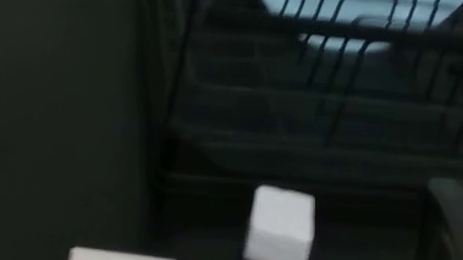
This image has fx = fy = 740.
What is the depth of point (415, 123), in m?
0.589
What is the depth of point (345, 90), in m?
0.614
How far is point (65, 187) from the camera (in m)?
0.484
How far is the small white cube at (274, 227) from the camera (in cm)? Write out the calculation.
Physical size ≈ 3.9 cm
Edges: (250, 223), (313, 235)
Size in the image = √((313 - 250)² + (235 - 223)²) = 64 px
Distance = focal length · physical size / size in the image = 740 · 3.9 / 64 = 45.1 cm
